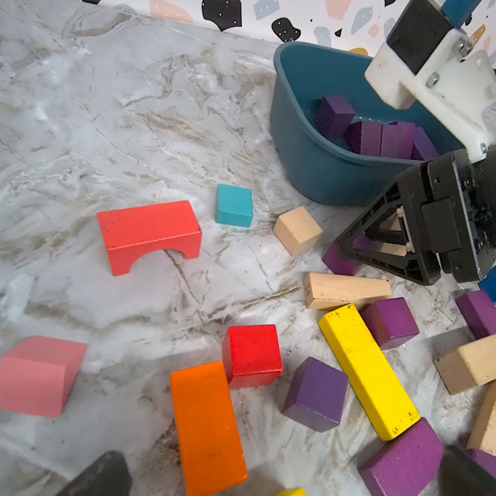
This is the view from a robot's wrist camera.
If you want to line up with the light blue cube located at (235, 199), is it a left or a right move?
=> left
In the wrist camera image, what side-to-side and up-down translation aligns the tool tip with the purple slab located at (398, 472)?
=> 0.069 m right; 0.095 m down
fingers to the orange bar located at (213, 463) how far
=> roughly 0.072 m
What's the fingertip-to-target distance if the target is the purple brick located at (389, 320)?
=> roughly 0.151 m
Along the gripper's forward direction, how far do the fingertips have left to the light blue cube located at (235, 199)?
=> roughly 0.190 m
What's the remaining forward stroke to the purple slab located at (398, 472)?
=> roughly 0.059 m
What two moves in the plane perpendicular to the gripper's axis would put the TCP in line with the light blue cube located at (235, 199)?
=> 0.040 m left; 0.032 m up
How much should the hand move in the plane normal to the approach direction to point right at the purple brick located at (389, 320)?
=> 0.075 m right; 0.035 m down
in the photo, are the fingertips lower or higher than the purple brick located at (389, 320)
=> lower
